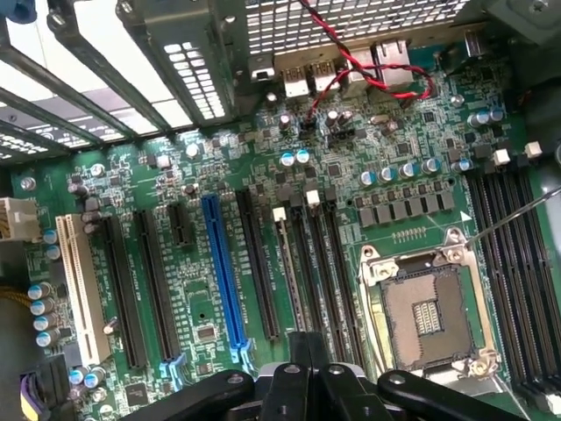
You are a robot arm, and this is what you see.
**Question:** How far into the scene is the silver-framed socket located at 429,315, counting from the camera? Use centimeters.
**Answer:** It's about 21.5cm away.

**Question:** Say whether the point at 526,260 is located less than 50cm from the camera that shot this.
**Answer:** Yep.

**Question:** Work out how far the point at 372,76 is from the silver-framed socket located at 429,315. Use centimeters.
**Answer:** ~14.8cm

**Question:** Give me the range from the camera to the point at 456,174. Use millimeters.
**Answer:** About 219mm from the camera.

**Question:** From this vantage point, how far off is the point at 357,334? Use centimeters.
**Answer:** 20.9cm from the camera.

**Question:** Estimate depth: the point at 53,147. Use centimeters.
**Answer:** About 19.5cm.

